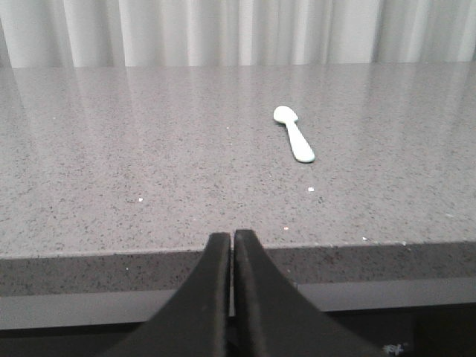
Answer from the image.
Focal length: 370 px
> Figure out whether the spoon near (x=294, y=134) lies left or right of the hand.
right
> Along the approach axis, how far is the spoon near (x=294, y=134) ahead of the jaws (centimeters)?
approx. 33cm
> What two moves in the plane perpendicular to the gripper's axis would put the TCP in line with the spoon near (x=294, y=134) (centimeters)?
right 8cm / down 6cm
